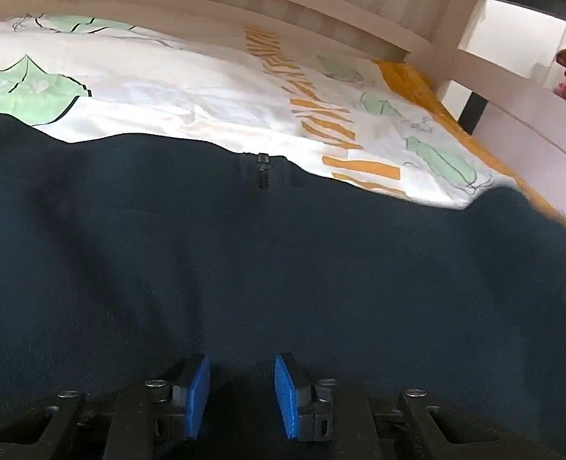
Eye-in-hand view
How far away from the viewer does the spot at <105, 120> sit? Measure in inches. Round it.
Close to 14 inches.
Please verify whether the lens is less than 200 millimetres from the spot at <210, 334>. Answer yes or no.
yes
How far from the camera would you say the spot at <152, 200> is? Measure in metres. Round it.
Its depth is about 0.19 metres.
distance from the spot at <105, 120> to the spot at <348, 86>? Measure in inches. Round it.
~26 inches
